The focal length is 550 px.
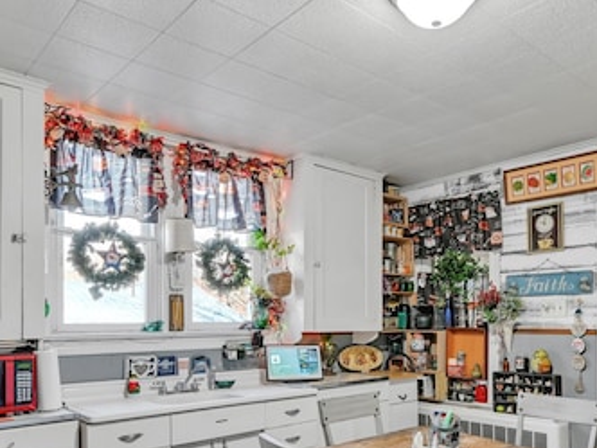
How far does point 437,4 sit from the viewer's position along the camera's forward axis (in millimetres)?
1999

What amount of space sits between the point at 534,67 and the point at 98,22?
6.32ft

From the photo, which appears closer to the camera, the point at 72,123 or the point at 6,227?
the point at 6,227

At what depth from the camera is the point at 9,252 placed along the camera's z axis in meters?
2.71

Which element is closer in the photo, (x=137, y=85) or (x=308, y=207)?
(x=137, y=85)

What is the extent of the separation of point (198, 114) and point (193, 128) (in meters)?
0.26

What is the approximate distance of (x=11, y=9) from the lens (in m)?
2.30

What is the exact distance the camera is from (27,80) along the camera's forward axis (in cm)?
286

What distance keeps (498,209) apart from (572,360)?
1.24m

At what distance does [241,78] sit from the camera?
284 cm

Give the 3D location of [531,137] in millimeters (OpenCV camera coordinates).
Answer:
(1529, -549, 3598)

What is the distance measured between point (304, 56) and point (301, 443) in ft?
7.38

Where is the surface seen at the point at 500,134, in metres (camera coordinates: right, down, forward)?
(1.31, -0.56, 3.55)

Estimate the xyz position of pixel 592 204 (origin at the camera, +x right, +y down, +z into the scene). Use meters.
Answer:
(1.96, -0.12, 3.58)

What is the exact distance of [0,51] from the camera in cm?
263

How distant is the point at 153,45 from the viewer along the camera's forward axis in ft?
8.35

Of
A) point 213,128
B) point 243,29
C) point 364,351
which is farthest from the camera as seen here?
point 364,351

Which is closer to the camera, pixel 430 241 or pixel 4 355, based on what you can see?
pixel 4 355

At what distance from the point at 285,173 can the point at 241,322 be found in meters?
1.13

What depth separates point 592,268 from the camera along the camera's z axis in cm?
351

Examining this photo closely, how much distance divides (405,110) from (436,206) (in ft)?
5.21

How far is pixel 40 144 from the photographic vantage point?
287 centimetres

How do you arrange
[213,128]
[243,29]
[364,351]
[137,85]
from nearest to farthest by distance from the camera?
[243,29], [137,85], [213,128], [364,351]
